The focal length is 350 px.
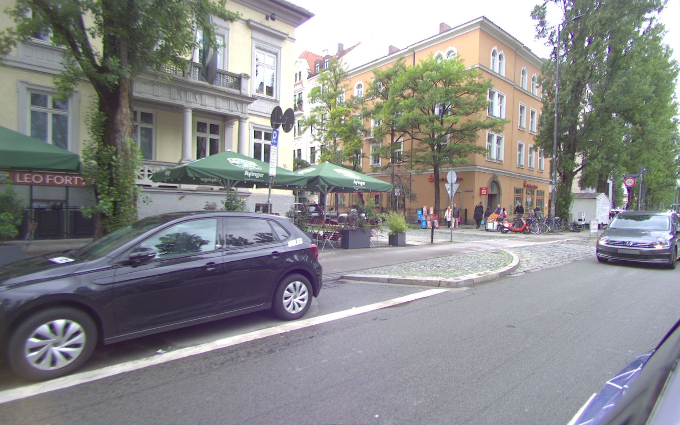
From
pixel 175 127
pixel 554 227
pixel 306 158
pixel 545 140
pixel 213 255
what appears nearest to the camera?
pixel 213 255

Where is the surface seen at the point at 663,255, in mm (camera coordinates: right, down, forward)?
(9061, 1242, 9711)

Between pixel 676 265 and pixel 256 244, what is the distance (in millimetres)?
11943

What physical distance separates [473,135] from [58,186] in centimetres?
2459

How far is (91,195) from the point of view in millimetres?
7433

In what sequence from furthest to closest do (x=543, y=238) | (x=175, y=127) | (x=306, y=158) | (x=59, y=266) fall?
(x=306, y=158) → (x=543, y=238) → (x=175, y=127) → (x=59, y=266)

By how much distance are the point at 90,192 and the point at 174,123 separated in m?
7.79

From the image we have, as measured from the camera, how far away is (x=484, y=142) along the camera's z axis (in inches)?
1203

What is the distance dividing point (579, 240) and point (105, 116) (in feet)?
64.5

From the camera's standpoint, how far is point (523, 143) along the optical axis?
1430 inches

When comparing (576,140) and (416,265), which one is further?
(576,140)

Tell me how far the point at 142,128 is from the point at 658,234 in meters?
17.6

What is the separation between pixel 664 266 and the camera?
998 cm

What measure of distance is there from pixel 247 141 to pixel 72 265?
14.0 meters

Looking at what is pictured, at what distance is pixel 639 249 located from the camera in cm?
990

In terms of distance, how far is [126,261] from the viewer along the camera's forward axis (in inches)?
136

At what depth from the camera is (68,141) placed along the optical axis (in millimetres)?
12439

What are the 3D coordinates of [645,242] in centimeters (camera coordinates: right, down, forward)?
(870, 93, 988)

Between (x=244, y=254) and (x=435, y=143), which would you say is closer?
(x=244, y=254)

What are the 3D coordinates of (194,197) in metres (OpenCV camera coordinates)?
(-5.41, -0.39, 13.48)

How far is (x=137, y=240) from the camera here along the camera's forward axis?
3.63 meters

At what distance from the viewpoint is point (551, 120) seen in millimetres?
25675
